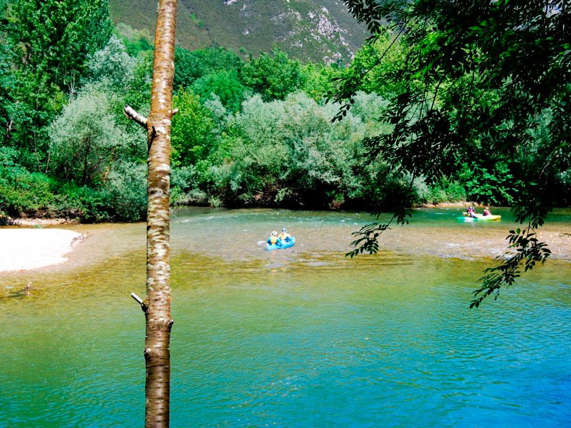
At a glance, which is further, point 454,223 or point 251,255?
point 454,223

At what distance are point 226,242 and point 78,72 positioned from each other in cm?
2813

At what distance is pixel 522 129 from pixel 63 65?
4483 cm

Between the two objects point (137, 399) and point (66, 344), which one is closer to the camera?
point (137, 399)

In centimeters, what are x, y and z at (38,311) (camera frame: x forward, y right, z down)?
(1372, -672, 266)

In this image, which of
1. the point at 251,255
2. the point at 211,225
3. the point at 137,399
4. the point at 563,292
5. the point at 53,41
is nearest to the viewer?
the point at 137,399

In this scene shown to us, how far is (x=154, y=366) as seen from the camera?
3.78 metres

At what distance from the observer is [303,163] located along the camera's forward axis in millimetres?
43663

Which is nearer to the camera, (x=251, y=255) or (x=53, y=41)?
(x=251, y=255)

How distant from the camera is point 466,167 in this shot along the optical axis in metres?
5.89

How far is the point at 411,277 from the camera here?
704 inches

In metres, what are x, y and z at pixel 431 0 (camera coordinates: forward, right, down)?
(4.60, 1.35, -1.98)

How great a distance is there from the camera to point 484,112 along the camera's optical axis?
4978 mm

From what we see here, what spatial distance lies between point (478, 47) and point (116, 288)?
14232mm

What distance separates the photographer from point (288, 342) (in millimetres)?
11658

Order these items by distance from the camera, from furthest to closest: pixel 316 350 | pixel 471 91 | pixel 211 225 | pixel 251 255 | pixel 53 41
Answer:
pixel 53 41 → pixel 211 225 → pixel 251 255 → pixel 316 350 → pixel 471 91

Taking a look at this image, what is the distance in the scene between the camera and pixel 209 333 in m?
12.2

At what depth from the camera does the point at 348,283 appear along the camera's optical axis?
17.0 metres

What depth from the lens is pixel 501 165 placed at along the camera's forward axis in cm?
605

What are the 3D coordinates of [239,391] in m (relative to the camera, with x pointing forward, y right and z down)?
(9.39, -0.86, 3.34)

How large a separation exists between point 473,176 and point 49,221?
103ft

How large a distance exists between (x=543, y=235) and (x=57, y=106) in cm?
3439

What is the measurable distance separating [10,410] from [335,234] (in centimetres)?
2160
